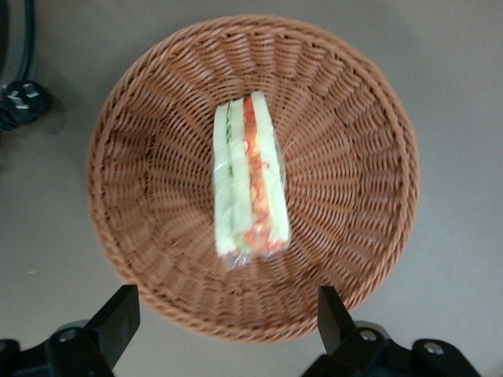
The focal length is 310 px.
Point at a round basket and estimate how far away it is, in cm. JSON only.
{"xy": [157, 117], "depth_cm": 29.3}
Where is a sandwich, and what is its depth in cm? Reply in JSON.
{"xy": [249, 177], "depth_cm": 22.0}
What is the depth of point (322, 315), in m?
0.14
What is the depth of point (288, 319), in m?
0.29
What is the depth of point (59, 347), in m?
0.10
